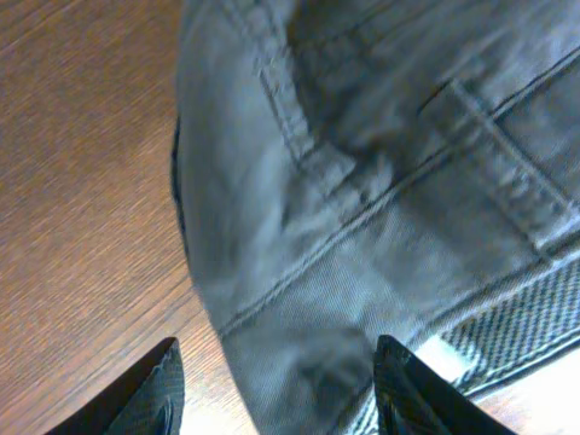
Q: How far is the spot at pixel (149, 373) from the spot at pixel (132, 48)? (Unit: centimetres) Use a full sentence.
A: The distance separating the spot at pixel (149, 373) and the spot at pixel (132, 48) is roughly 18.5 cm.
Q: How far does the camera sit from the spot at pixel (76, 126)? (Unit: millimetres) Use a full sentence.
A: The estimated depth of the spot at pixel (76, 126) from the camera is 204 mm.
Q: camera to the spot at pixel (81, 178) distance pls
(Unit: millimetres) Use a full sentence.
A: Relative to the camera, the spot at pixel (81, 178) sits at a depth of 208 mm.
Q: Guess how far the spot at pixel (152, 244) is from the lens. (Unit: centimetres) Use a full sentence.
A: The spot at pixel (152, 244) has a depth from the camera of 22.1 cm.
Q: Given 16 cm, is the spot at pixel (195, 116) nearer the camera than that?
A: Yep.
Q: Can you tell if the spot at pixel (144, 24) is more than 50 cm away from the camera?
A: Nope.
